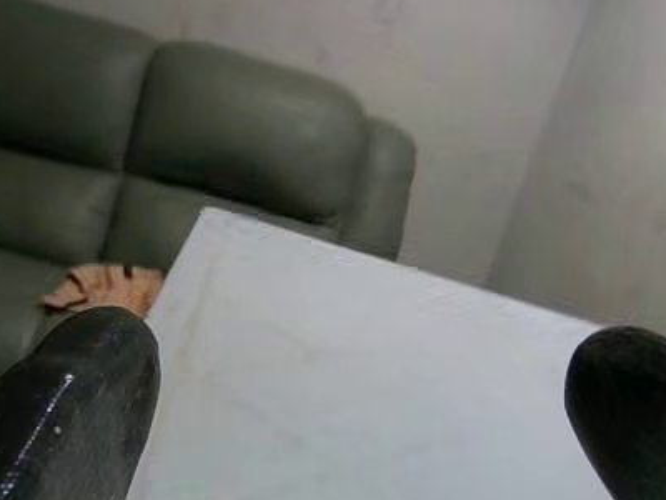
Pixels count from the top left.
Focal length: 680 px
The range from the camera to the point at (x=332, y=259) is 0.750m.
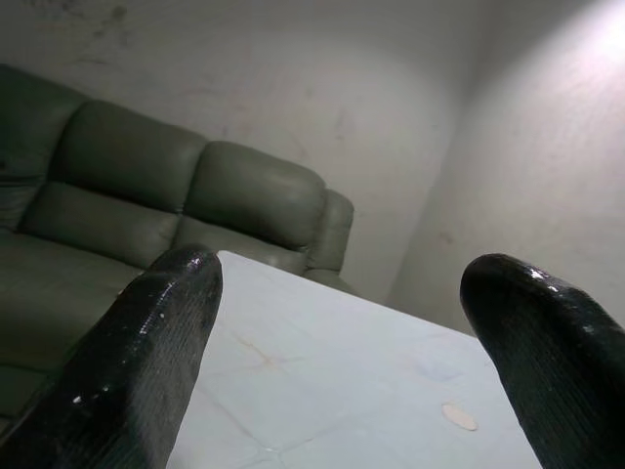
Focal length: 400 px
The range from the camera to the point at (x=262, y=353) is 0.479m.
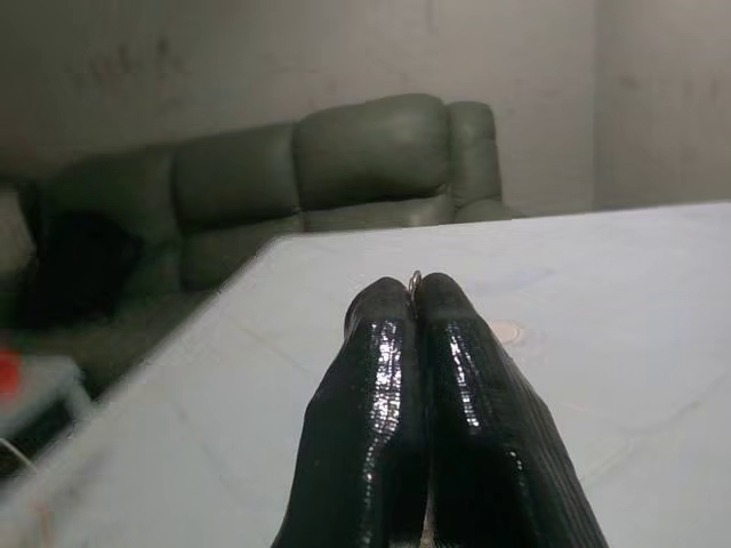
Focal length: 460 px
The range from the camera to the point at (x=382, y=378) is 0.065m.
